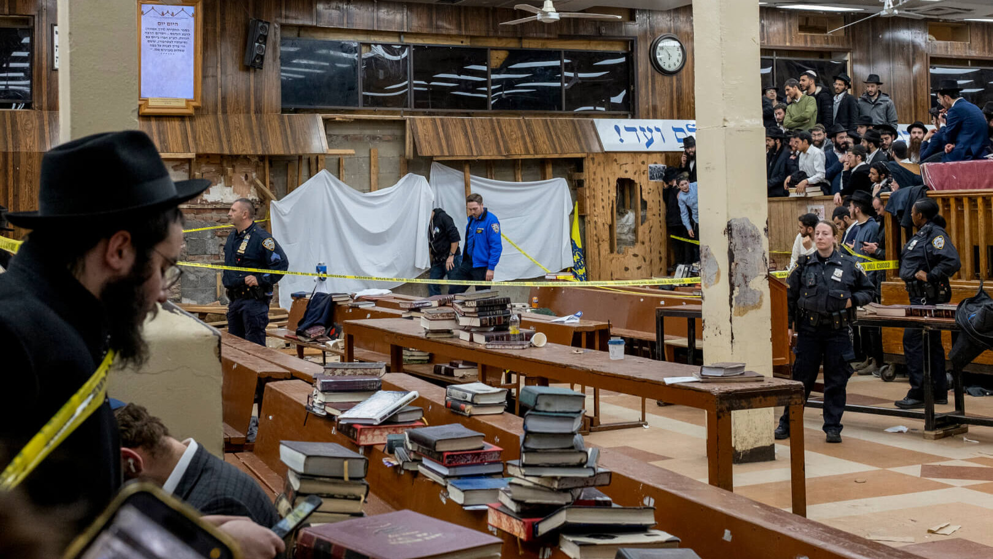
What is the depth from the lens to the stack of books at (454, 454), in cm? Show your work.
Edge pixels: (415, 457), (497, 446)
Actual size across the line of sight ≈ 32.5 cm
Apparent size = sqrt((497 - 415)^2 + (457 - 446)^2) = 83 px
Focal length ≈ 920 px
Distance from the camera = focal length * actual size / apparent size = 920 * 32.5 / 83 = 360.2 cm
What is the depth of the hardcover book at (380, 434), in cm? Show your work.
Edge pixels: (336, 428), (425, 425)
Actual size across the line of sight ≈ 40.9 cm
Apparent size = sqrt((425 - 336)^2 + (428 - 425)^2) = 89 px
Distance from the camera = focal length * actual size / apparent size = 920 * 40.9 / 89 = 422.8 cm
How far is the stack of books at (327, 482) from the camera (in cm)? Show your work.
Edge pixels: (277, 498), (367, 498)
Actual size across the line of sight ≈ 28.9 cm
Apparent size = 367 - 277 = 90 px
Distance from the camera = focal length * actual size / apparent size = 920 * 28.9 / 90 = 295.4 cm
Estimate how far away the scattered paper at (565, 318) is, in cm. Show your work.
Edge pixels: (550, 322), (582, 312)
Actual size across the line of sight ≈ 29.9 cm
Apparent size = sqrt((582 - 550)^2 + (322 - 312)^2) = 34 px
Distance from the camera = focal length * actual size / apparent size = 920 * 29.9 / 34 = 809.1 cm
